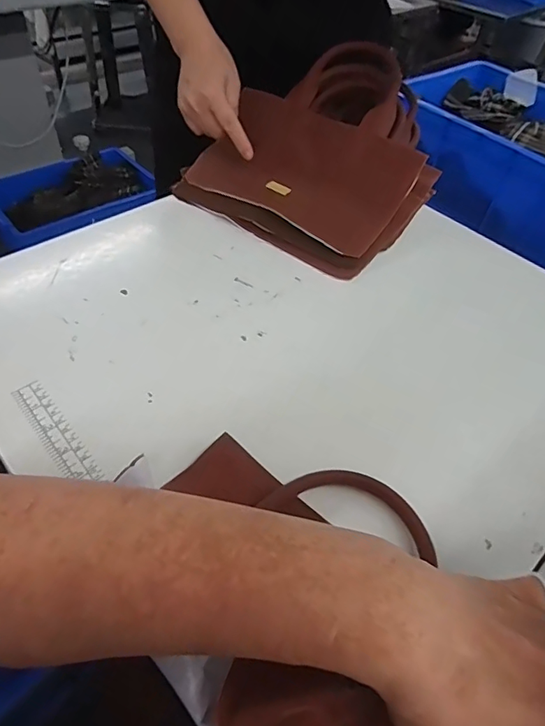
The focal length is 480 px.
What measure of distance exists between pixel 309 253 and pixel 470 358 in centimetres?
19.6

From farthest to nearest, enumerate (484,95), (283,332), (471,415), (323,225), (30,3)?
(30,3) > (484,95) > (323,225) > (283,332) > (471,415)

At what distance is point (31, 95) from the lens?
5.220 ft

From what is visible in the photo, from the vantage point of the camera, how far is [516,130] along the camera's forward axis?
106.6 centimetres

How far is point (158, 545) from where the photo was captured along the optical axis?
7.56 inches

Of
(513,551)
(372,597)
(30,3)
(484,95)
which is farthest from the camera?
(30,3)

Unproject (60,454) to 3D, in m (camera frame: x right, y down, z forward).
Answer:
(-0.153, 0.066, 0.344)

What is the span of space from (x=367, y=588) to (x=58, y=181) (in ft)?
6.153

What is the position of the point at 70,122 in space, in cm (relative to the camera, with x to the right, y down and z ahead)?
(-97.4, -116.3, 230.5)

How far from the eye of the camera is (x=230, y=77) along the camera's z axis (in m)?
0.548

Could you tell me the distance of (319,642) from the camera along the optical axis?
0.573ft

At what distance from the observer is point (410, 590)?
18.3cm

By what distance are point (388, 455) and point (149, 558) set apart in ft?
0.751

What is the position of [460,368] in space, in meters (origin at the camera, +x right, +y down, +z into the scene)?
(0.168, 0.005, 0.428)

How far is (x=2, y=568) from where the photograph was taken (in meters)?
0.189

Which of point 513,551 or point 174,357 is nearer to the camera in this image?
point 513,551

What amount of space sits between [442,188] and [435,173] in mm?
572

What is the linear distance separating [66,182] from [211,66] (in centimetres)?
139.9

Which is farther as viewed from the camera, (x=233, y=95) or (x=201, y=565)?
(x=233, y=95)

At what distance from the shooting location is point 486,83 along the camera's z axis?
3.803 feet

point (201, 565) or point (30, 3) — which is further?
point (30, 3)

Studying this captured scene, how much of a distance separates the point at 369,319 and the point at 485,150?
708 mm

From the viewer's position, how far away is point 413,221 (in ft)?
1.829
